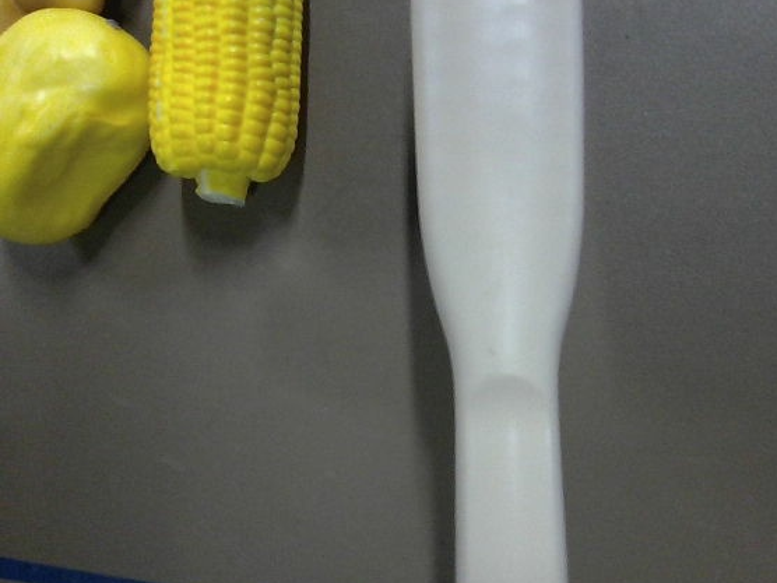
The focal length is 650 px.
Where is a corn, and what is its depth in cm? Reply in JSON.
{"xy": [225, 52], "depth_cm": 21.1}
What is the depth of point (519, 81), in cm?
14.1
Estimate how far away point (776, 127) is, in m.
0.220
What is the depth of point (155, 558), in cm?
27.4
